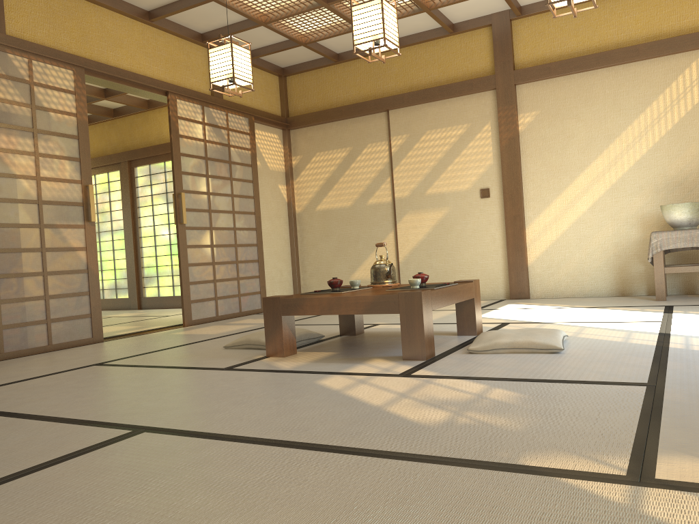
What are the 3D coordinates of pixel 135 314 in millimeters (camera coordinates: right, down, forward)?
(-2839, 693, 8032)

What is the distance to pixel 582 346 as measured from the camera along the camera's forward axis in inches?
125

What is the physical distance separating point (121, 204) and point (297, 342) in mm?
6303

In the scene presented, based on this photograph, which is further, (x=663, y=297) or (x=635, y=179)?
(x=635, y=179)

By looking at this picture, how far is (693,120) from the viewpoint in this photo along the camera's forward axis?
5542 mm

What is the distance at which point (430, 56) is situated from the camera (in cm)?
673

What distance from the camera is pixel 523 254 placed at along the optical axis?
6.25 metres

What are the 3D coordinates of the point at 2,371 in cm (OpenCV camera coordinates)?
(-212, 67, 369)

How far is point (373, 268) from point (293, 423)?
2.10 meters

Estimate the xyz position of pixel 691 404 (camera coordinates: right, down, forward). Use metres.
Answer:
(1.09, 0.46, 1.94)

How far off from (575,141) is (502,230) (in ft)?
3.77

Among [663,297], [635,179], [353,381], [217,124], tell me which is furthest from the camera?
[217,124]

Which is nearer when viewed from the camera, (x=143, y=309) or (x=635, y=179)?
(x=635, y=179)

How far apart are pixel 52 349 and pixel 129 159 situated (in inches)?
197

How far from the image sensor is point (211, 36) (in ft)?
20.5

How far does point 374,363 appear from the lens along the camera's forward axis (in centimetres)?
309

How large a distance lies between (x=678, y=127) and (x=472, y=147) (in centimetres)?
196

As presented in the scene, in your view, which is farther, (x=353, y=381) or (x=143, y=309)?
(x=143, y=309)

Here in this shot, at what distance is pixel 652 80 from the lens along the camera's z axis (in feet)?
18.7

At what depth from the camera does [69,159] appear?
190 inches

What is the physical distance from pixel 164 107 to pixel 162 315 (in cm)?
315

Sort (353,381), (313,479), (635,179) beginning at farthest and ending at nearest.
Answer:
1. (635,179)
2. (353,381)
3. (313,479)

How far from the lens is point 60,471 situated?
5.59 feet
